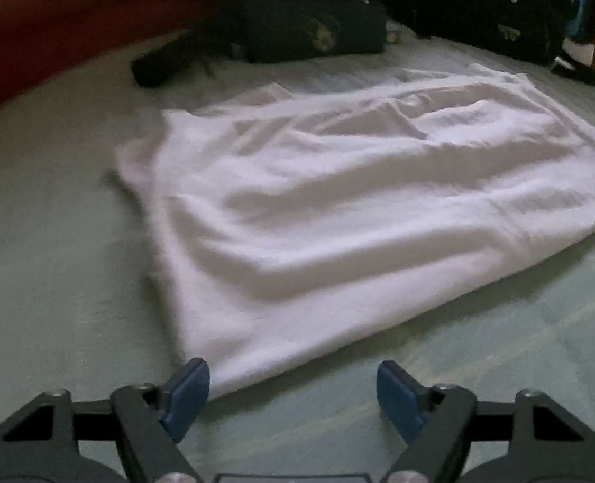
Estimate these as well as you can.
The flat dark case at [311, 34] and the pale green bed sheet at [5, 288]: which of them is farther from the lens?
flat dark case

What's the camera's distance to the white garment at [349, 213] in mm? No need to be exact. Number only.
238

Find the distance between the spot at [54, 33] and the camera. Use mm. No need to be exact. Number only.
480

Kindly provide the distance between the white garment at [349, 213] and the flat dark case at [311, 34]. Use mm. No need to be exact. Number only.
344

